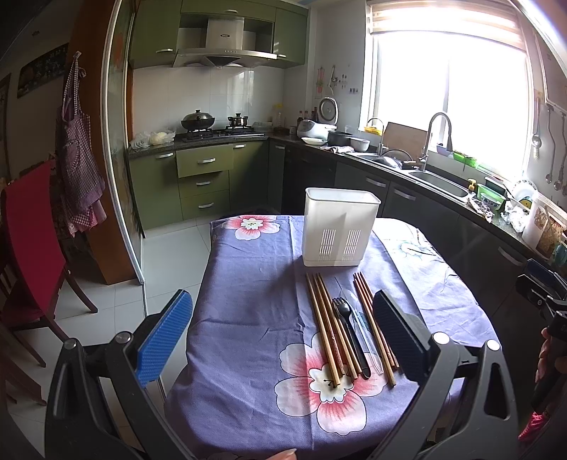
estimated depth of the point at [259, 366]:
26.8 centimetres
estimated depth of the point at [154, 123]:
171.0 centimetres
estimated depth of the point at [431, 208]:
82.3 centimetres
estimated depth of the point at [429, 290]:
39.9 centimetres
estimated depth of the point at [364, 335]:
31.5 centimetres
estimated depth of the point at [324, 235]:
42.2 centimetres
